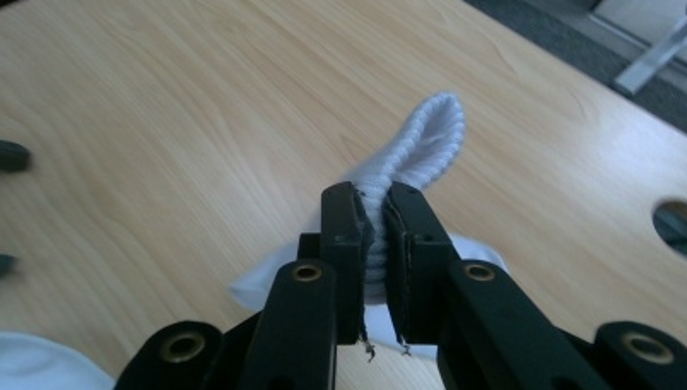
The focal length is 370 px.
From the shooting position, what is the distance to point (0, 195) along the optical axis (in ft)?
0.84

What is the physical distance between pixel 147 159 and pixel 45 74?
0.442ft

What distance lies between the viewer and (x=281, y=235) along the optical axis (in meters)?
0.25

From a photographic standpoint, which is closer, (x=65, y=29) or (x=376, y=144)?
(x=376, y=144)

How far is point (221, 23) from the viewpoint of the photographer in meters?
0.34

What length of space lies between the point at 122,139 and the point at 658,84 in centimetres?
149.3

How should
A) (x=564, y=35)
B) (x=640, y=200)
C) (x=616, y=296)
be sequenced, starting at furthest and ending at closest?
(x=564, y=35), (x=640, y=200), (x=616, y=296)

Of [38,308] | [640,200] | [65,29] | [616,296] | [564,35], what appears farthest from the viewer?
[564,35]

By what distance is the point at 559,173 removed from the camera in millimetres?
284

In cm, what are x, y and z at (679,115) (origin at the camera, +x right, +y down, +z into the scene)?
(100.4, -23.8, 112.2)

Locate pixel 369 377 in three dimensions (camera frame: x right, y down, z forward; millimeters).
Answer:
(15, 105, 215)

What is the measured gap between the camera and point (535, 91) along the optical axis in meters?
0.32

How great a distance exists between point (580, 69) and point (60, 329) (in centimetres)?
138.1

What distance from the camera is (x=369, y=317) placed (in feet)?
0.74

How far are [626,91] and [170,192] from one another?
1.31 m

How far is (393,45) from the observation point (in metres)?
0.34

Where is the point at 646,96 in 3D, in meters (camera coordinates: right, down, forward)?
(0.932, -0.302, 1.149)

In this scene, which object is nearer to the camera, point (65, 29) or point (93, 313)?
point (93, 313)

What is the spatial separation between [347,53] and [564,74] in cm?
19.4

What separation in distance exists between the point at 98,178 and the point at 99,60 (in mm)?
121

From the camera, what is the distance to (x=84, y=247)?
24.2 cm

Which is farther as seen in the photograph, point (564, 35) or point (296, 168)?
point (564, 35)

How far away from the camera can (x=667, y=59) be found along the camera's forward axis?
3.775 feet
